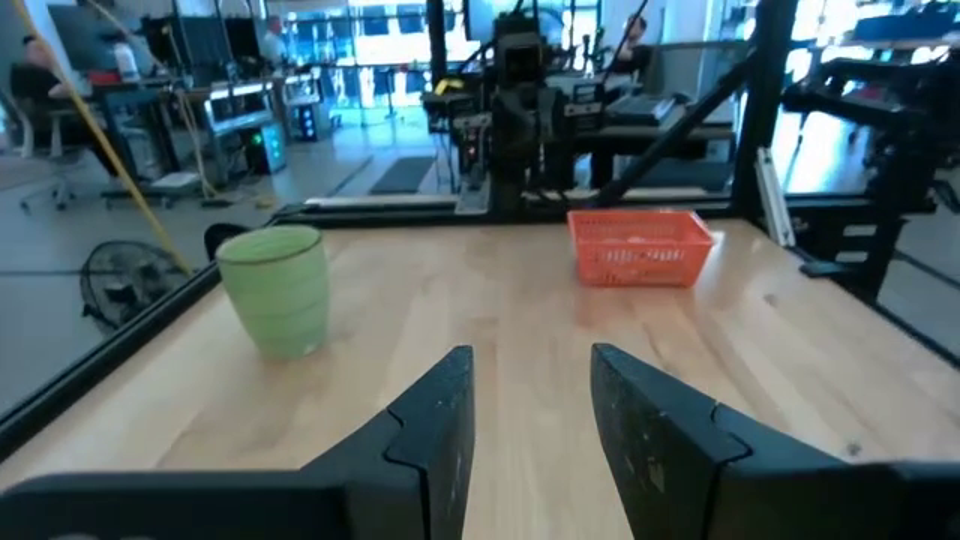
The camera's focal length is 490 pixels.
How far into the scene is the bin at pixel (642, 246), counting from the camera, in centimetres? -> 52.1 centimetres
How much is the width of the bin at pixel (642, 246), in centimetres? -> 14.2 centimetres
